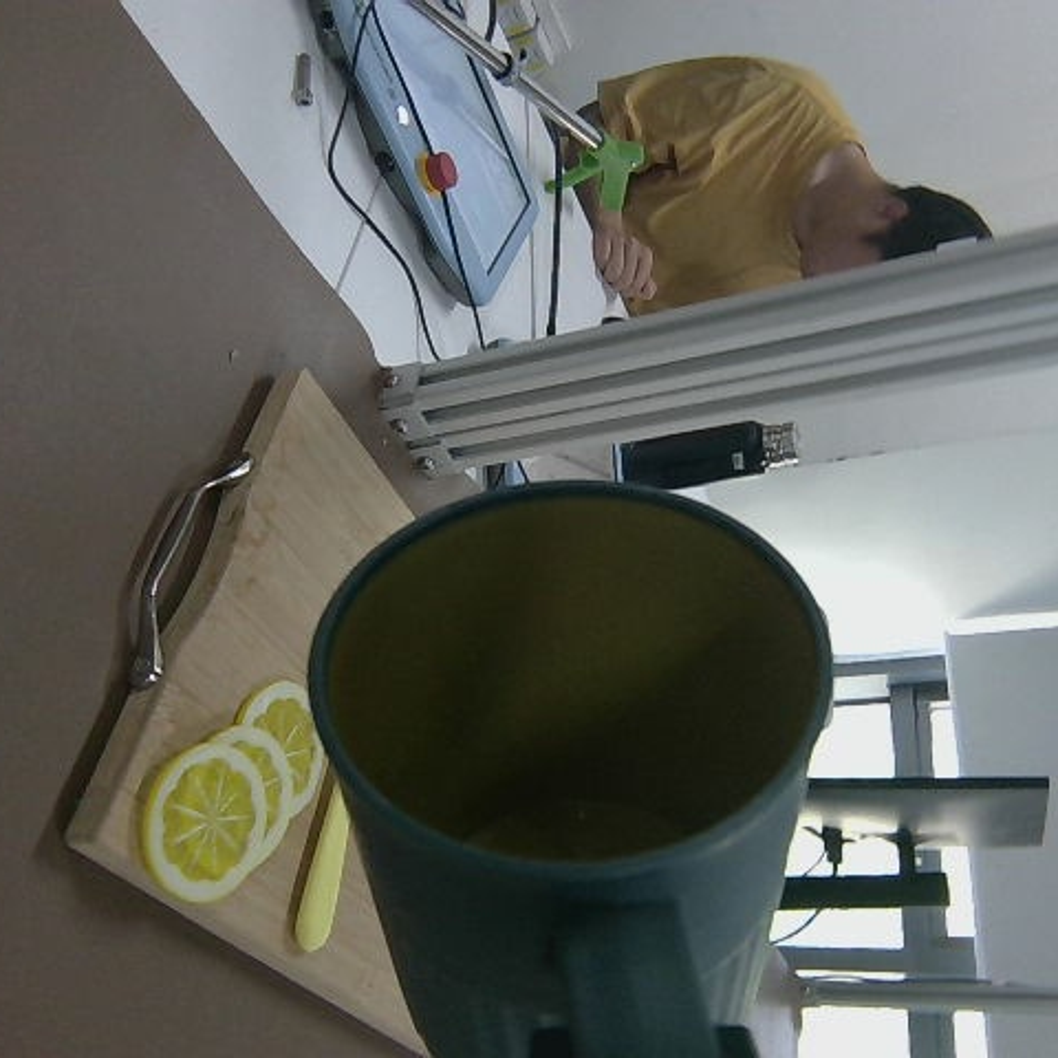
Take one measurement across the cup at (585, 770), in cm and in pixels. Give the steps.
Actual size: about 6.2 cm
Opposite edges: (336, 770), (805, 770)
Apparent size = 805 - 336 = 469 px
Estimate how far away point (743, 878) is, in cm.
13.3
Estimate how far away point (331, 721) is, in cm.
14.4
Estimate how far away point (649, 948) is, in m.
0.115
